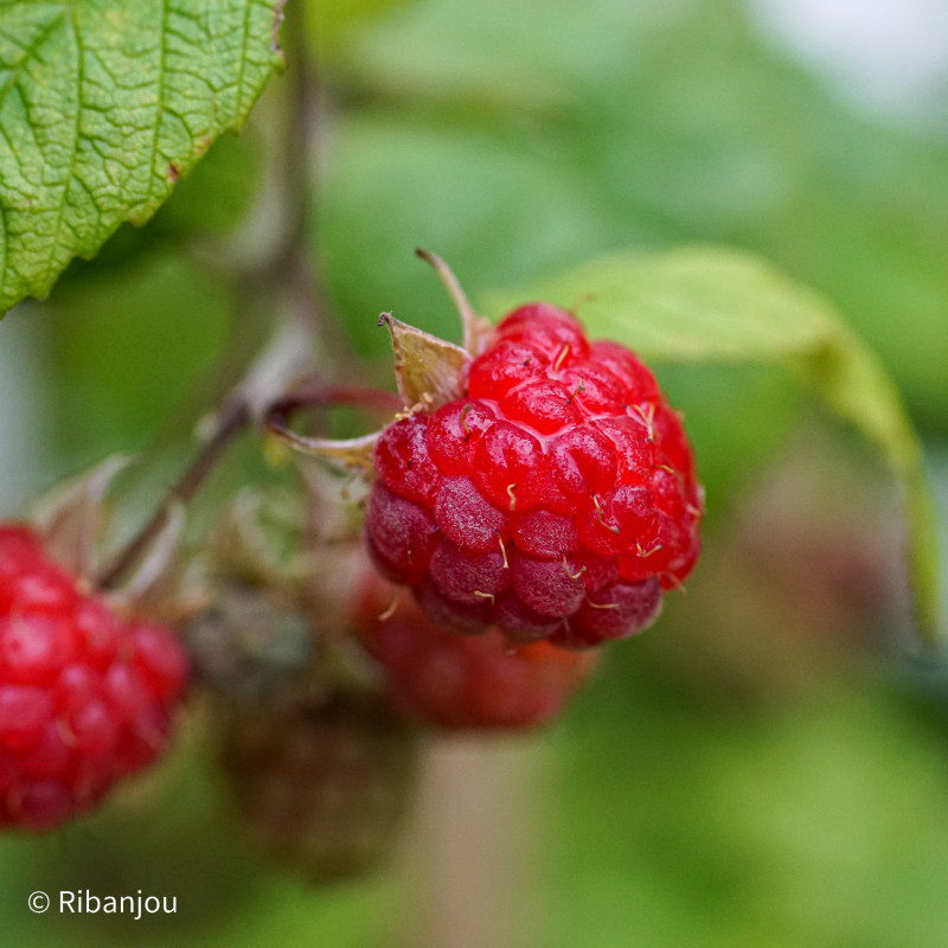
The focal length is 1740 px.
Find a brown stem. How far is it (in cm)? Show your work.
Pixel: (179, 491)
Endpoints: (103, 588), (245, 403)
Size in pixels = √((245 - 103)² + (588 - 403)²) = 233 px
True size ≈ 1.5 cm
Distance = focal length · true size / size in pixels = 1740 · 1.5 / 233 = 11.2 cm
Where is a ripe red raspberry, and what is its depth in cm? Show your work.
Pixel: (539, 491)
Endpoints: (395, 581), (670, 408)
Size in pixels = √((670 - 395)² + (581 - 408)²) = 325 px
True size ≈ 1.7 cm
Distance = focal length · true size / size in pixels = 1740 · 1.7 / 325 = 9.1 cm
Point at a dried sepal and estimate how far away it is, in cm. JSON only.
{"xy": [78, 516], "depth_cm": 11.0}
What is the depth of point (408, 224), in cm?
14.4
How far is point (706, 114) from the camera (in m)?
0.16
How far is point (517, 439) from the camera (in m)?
0.09
